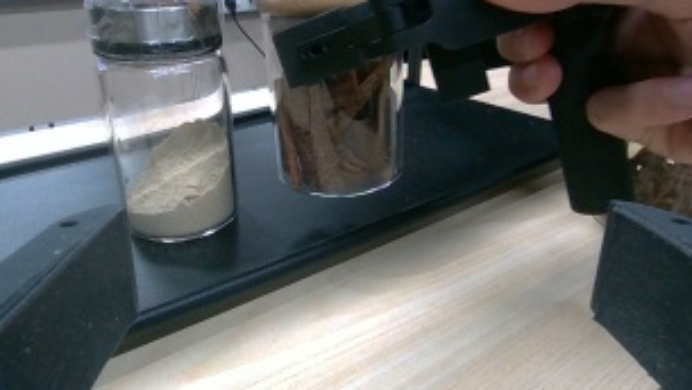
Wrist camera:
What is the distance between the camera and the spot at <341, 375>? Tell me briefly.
The spot at <341, 375> is at a depth of 17.5cm.

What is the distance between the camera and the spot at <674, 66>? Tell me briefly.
The spot at <674, 66> is at a depth of 16.6cm.

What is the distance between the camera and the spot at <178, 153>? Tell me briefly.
The spot at <178, 153> is at a depth of 21.3cm.

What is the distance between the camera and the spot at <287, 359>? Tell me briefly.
The spot at <287, 359> is at a depth of 18.1cm.

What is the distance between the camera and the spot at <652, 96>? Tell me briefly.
The spot at <652, 96> is at a depth of 15.5cm.

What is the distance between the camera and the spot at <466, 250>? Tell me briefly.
The spot at <466, 250> is at a depth of 24.6cm.

